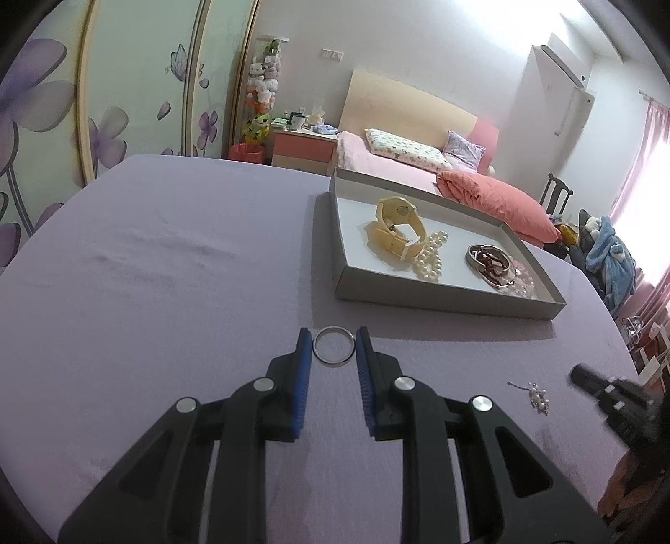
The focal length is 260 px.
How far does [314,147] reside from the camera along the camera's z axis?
1.697 meters

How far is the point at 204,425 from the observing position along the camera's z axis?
0.062 m

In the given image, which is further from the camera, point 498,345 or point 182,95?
point 182,95

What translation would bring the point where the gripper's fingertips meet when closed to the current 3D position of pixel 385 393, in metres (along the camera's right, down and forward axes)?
(0.017, 0.005, -0.054)

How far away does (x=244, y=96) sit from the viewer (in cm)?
155.0

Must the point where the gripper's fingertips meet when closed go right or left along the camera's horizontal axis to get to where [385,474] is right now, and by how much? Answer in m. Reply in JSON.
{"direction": "right", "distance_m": 0.030}

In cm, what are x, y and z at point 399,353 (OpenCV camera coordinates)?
(4.9, 6.0, 18.1)

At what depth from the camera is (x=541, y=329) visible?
0.801ft

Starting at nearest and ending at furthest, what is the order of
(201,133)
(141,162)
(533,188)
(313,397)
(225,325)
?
1. (313,397)
2. (225,325)
3. (141,162)
4. (201,133)
5. (533,188)

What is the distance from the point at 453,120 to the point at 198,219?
2313 millimetres

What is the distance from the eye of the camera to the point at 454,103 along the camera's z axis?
1.706 metres

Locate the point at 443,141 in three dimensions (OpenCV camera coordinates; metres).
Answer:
(0.966, -1.163, 1.897)

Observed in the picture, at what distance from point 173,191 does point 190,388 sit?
0.824 ft

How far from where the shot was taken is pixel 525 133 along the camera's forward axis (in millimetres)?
1792

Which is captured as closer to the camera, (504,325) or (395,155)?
(504,325)

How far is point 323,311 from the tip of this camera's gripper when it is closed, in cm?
6.4

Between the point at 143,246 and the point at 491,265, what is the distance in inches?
15.83

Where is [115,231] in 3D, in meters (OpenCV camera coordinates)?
(-0.230, -0.044, 0.195)

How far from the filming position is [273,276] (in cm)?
20.8

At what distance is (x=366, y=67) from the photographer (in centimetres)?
154.2

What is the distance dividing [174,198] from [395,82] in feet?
6.809

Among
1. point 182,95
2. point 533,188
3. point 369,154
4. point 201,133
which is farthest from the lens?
point 533,188

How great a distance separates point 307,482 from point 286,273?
0.522 feet

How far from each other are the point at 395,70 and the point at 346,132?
699 millimetres

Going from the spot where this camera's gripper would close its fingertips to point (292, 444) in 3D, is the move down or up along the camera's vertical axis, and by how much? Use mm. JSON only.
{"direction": "down", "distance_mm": 60}

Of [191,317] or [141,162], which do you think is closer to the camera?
[191,317]

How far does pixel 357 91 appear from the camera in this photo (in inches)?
64.93
